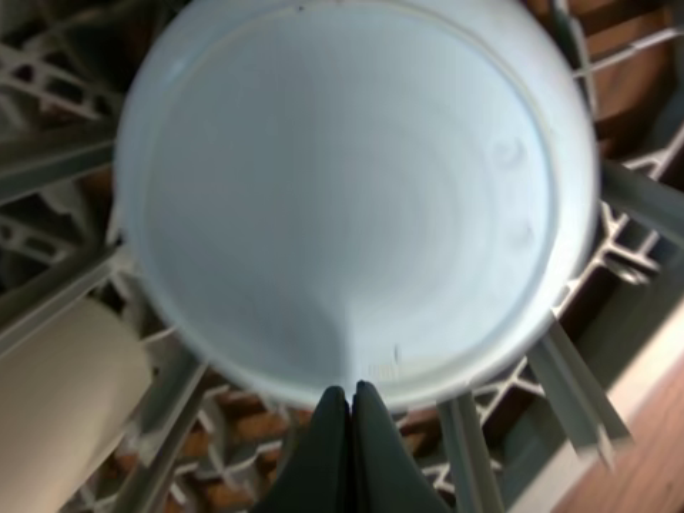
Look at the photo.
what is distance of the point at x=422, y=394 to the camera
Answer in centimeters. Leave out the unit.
10.9

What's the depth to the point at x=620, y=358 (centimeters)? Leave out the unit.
17.8

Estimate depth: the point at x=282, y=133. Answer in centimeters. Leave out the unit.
10.2

